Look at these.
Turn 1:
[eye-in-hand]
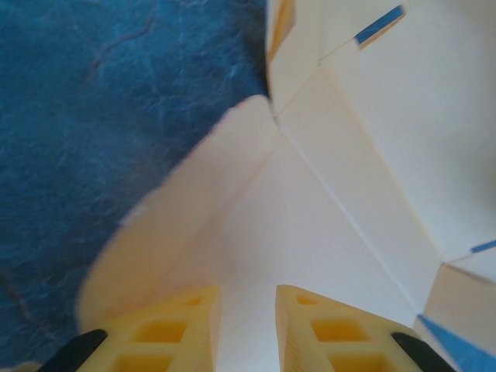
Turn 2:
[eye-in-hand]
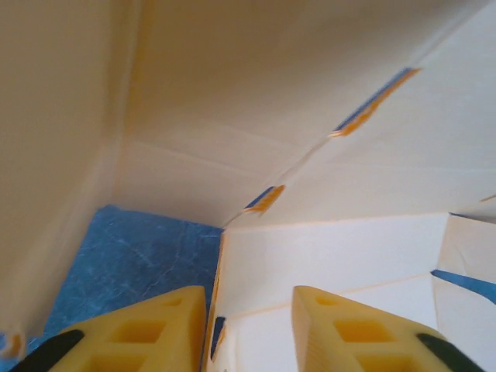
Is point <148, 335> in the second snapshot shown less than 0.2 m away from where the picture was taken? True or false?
true
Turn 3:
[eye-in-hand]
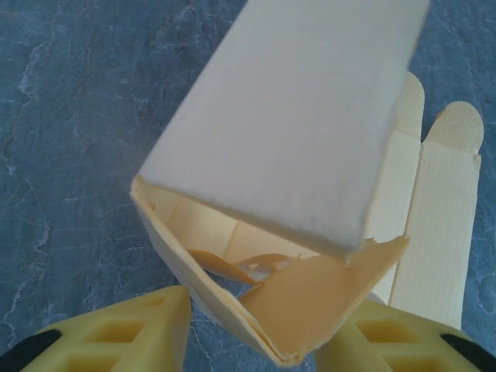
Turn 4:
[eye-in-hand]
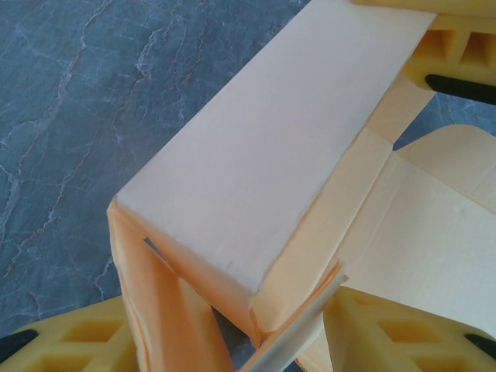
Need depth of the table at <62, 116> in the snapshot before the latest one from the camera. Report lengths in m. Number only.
0.181
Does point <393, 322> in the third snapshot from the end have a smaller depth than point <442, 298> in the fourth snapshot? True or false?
true
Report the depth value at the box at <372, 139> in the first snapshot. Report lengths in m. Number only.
0.157
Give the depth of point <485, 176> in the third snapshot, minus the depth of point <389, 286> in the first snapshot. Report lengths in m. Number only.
0.055
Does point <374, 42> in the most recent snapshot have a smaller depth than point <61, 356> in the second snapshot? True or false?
false
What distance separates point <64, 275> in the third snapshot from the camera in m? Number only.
0.155
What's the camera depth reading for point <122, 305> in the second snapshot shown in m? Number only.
0.150
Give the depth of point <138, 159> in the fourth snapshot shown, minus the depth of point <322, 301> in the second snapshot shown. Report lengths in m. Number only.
0.091
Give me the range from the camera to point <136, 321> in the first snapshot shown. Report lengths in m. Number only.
0.069
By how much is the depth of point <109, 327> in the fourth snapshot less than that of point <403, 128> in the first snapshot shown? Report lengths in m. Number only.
0.080
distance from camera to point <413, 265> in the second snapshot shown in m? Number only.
0.177
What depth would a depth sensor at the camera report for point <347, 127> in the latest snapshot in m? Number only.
0.067
